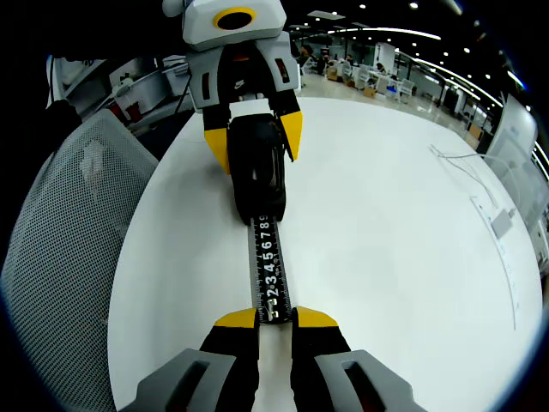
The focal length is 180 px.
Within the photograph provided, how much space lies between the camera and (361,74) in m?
2.563

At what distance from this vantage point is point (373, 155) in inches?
9.51

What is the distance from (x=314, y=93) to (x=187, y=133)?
2937 mm

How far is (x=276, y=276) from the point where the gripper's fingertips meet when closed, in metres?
0.020

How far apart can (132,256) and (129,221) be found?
108 mm

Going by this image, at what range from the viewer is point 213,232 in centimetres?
16.7

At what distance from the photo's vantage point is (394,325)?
10.5 cm

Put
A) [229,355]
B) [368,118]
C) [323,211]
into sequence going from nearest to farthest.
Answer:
1. [229,355]
2. [323,211]
3. [368,118]

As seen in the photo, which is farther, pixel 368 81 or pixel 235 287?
pixel 368 81

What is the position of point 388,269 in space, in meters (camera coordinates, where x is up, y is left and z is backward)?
(-0.045, -0.099, -0.135)

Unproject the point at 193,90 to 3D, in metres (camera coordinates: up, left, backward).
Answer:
(0.116, 0.075, -0.121)

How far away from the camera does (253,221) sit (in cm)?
16.2

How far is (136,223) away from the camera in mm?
176

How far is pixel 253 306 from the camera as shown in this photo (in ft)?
0.411

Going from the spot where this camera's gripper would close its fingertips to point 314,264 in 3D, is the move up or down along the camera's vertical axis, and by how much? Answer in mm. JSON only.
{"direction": "up", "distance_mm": 24}

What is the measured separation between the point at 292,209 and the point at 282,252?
0.162 feet

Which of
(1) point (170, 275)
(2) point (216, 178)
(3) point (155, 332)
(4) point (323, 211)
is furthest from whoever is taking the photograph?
(2) point (216, 178)

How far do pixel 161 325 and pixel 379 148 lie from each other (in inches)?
14.63

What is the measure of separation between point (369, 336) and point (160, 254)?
20.0cm

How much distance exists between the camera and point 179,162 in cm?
25.1

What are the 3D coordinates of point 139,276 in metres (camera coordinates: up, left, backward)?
(-0.058, 0.137, -0.136)

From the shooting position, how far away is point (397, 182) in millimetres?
201

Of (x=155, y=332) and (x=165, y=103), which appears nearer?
(x=155, y=332)

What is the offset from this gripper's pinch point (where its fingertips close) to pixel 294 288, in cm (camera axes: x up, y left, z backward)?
(0.7, -1.0, -0.8)

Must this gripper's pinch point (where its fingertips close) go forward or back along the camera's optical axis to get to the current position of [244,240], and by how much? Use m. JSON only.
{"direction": "forward", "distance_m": 0.037}

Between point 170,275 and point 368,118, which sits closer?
point 170,275

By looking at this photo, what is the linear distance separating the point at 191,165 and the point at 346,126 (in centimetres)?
29.4
